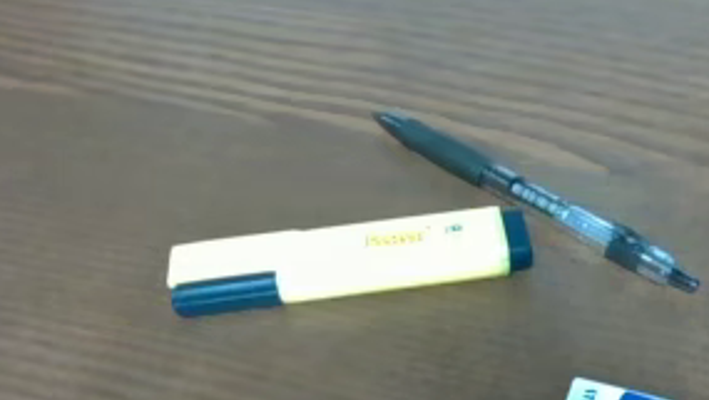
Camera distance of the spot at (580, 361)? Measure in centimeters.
24.2 cm
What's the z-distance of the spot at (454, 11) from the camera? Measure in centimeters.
39.0 cm
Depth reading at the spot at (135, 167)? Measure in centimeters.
33.6 cm
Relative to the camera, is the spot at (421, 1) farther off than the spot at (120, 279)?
yes
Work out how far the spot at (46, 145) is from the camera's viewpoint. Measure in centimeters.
35.1 cm
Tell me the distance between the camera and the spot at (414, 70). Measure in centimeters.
36.0 cm
